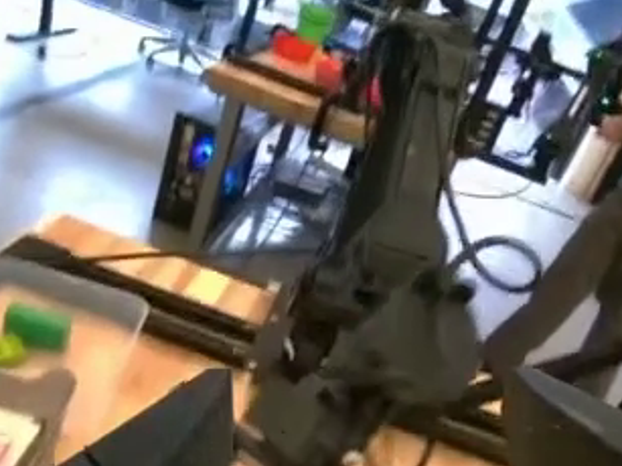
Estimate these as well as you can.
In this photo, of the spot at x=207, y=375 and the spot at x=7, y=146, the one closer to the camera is the spot at x=207, y=375.
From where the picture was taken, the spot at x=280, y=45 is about 241 centimetres away.
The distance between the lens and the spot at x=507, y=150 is 214 centimetres.
